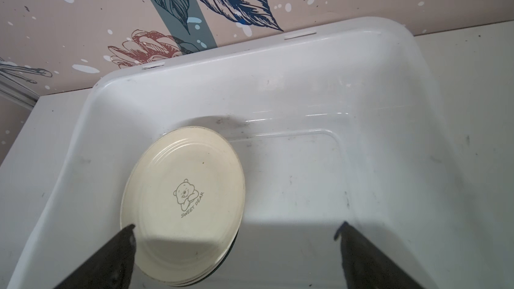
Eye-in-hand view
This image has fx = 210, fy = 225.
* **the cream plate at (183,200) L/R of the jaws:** left
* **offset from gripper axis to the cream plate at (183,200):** left: 8 centimeters; down: 15 centimeters
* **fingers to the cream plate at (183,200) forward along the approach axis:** 16 centimeters
